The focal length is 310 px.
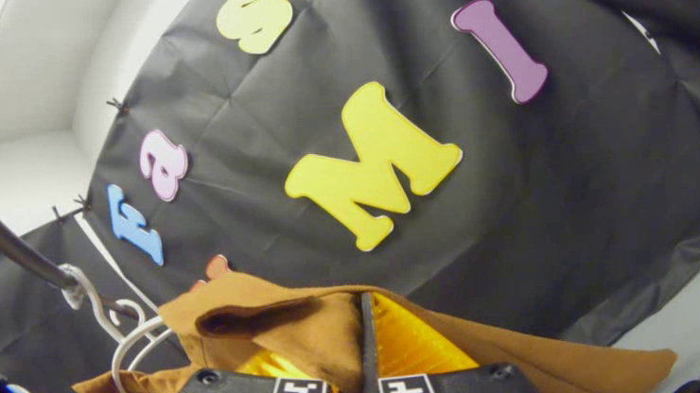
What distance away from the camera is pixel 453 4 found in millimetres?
588

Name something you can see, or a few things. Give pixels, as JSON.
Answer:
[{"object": "coat", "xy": [566, 379]}]

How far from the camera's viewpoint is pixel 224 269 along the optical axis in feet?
2.677

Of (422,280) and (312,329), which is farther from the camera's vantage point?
(422,280)

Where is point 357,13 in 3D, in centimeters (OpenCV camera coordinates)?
(1.8, -51.9, 63.7)

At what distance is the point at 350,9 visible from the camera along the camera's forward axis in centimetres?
63.8

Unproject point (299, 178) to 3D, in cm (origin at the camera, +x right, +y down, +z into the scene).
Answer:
(-12.3, -5.0, 73.0)

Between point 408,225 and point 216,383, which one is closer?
point 216,383

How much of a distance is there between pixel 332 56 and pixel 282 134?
0.838ft

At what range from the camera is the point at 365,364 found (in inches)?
3.51

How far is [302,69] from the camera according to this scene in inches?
27.13

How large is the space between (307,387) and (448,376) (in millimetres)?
40

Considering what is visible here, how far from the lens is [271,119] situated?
0.720 m

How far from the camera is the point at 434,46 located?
62.4 centimetres

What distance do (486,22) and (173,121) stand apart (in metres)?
0.917

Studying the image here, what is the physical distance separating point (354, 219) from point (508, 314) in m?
0.567

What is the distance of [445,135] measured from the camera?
664 mm

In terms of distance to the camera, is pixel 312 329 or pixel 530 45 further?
pixel 530 45
